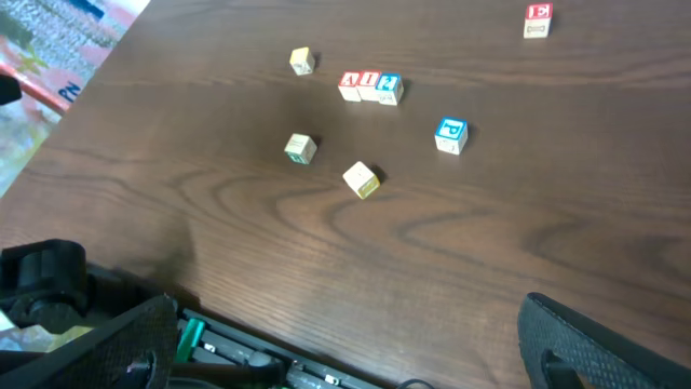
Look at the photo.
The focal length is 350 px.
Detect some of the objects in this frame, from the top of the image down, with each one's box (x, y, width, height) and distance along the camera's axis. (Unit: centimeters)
- small letter cube: [524, 3, 29, 36], 45.3 cm
- small letter cube: [289, 48, 26, 28], 57.9 cm
- small letter cube: [356, 70, 25, 32], 50.1 cm
- small letter cube: [339, 71, 23, 31], 51.5 cm
- small letter cube: [376, 73, 28, 33], 48.5 cm
- small letter cube: [435, 117, 33, 38], 41.7 cm
- small letter cube: [285, 134, 31, 30], 49.0 cm
- small letter cube: [343, 162, 37, 37], 43.5 cm

